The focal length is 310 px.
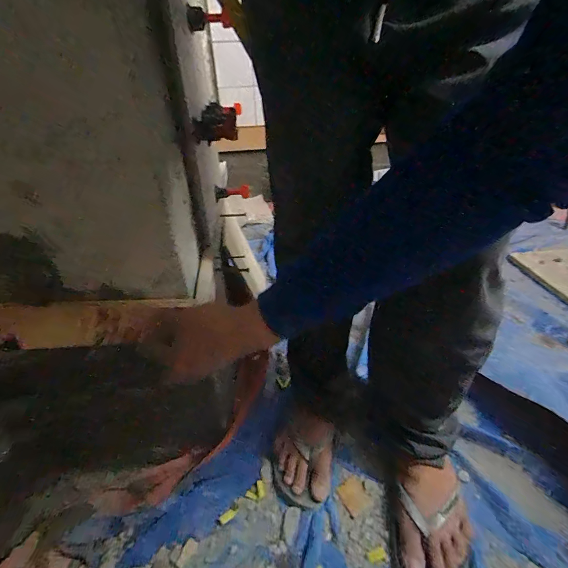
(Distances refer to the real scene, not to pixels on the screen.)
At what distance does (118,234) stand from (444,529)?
1.960 feet

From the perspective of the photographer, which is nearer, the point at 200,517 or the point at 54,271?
the point at 54,271

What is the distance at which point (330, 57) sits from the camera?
1.256 ft

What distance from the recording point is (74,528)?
47.6 cm

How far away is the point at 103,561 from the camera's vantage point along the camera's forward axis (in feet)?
1.472

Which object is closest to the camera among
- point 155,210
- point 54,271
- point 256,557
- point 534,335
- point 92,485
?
point 54,271

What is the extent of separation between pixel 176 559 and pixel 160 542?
0.034 metres

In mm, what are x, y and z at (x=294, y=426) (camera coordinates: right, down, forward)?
(20, 265, 577)

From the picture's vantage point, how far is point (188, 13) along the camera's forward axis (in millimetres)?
410

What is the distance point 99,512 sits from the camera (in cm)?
49.0

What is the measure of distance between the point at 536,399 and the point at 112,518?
78.9 cm

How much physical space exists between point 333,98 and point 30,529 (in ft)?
2.474

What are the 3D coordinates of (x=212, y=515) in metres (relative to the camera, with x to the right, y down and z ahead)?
(-0.115, 0.373, 0.499)

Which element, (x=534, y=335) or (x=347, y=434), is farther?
(x=534, y=335)

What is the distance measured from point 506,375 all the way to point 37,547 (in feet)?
3.124

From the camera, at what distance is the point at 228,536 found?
0.480 metres

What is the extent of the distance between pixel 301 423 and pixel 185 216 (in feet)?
1.379

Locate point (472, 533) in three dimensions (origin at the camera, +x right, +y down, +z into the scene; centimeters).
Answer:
(28.3, 37.4, 46.5)

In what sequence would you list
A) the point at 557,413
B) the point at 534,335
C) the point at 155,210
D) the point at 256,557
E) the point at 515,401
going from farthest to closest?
1. the point at 534,335
2. the point at 515,401
3. the point at 557,413
4. the point at 256,557
5. the point at 155,210

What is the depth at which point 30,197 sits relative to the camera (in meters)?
0.313

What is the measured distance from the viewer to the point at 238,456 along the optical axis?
21.95 inches

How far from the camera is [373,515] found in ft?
1.631

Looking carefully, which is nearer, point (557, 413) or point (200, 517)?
point (200, 517)
